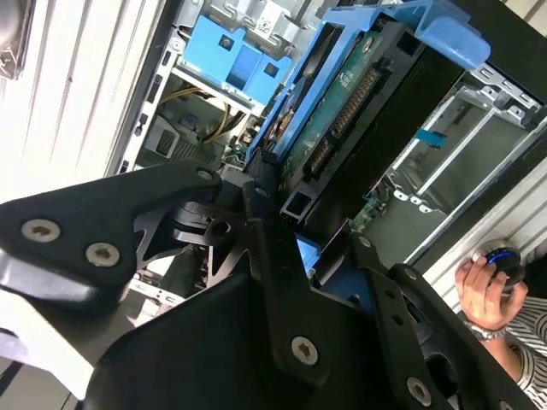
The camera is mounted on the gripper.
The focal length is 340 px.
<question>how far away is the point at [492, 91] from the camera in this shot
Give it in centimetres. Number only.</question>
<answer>30.2</answer>
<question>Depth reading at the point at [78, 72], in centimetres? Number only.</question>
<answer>45.4</answer>
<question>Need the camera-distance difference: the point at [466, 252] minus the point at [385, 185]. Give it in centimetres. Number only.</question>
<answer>14.4</answer>
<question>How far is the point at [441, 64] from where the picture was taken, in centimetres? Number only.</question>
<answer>9.8</answer>
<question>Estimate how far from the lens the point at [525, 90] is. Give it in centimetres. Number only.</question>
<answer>28.9</answer>
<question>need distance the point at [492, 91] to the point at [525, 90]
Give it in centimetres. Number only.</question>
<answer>2.4</answer>
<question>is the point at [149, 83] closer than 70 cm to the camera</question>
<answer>yep</answer>
